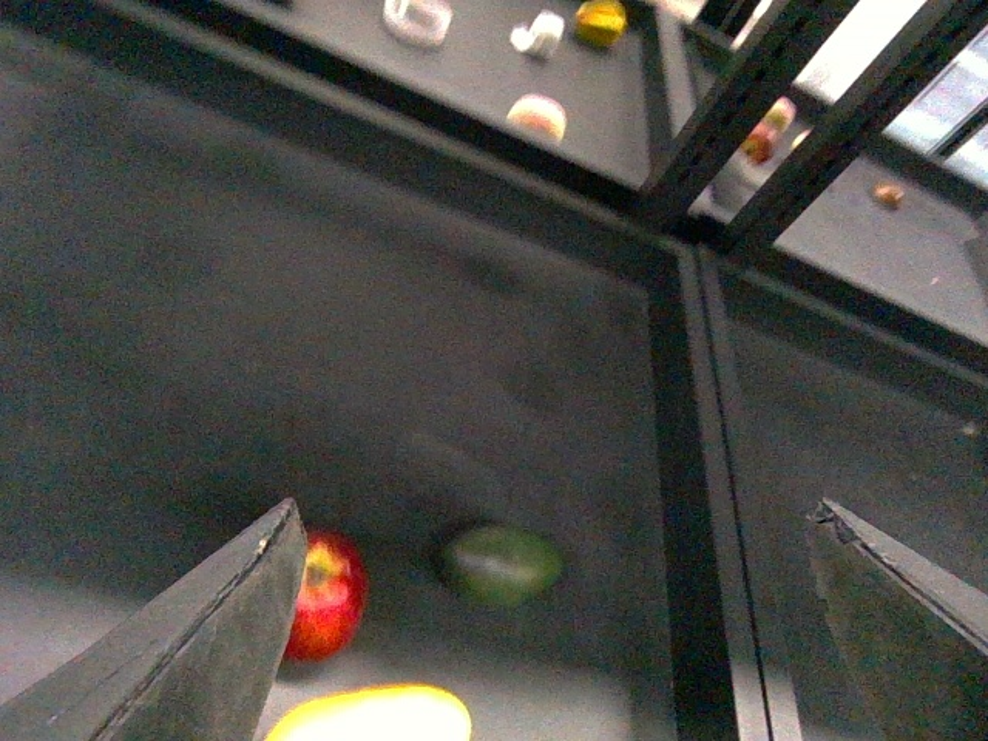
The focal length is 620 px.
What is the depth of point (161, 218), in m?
0.545
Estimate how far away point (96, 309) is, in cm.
47.6
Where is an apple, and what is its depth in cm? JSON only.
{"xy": [323, 596], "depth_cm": 35.4}
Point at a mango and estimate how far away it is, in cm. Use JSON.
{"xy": [372, 717], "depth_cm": 32.2}
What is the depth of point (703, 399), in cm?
59.8
